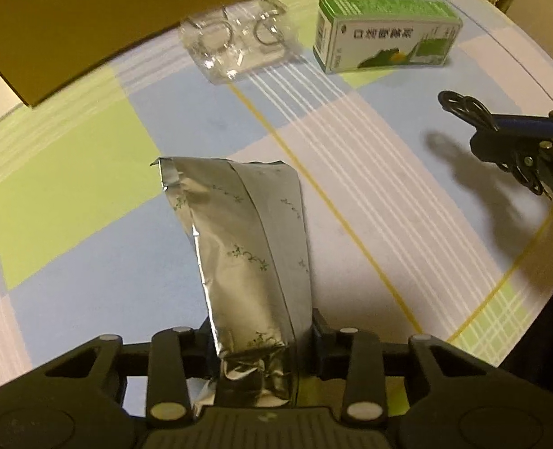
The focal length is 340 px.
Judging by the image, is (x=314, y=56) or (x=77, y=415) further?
(x=314, y=56)

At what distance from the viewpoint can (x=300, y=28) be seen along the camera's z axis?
25.9 cm

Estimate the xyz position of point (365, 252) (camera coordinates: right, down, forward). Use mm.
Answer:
(53, 17, 194)

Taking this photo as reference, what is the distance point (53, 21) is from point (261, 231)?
0.229m

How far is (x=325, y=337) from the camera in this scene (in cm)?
10.7

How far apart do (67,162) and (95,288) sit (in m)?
0.100

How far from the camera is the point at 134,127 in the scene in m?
0.220

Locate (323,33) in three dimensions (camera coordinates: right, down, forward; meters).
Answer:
(0.035, -0.139, 0.215)

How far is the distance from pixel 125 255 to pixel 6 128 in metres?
0.189

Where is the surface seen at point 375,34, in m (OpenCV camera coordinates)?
(0.071, -0.135, 0.204)

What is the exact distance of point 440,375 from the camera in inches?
2.69

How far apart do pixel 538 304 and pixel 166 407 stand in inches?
9.56

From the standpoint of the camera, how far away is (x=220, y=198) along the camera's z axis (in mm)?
120

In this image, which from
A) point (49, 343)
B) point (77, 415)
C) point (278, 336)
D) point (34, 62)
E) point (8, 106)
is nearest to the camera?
point (77, 415)

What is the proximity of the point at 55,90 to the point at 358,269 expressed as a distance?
0.945 feet

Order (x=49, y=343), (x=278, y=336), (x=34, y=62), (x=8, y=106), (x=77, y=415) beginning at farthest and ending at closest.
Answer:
(x=8, y=106) > (x=34, y=62) > (x=49, y=343) > (x=278, y=336) > (x=77, y=415)

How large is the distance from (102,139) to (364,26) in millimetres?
203

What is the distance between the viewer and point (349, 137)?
0.723 ft

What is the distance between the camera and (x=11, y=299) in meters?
0.175

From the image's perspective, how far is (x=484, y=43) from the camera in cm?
26.9

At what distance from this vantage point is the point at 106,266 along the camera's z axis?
187mm

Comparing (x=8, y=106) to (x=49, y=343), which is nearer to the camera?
(x=49, y=343)

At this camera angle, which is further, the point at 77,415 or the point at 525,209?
the point at 525,209
